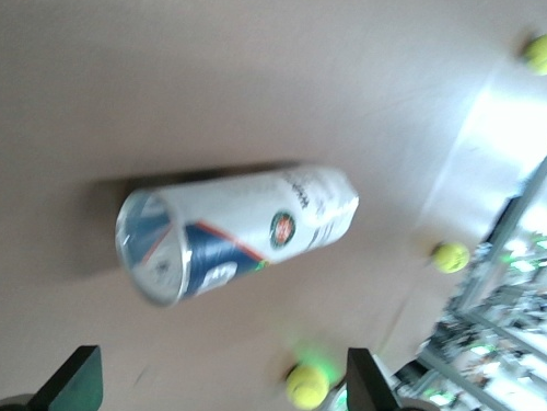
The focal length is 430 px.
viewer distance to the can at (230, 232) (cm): 28.2
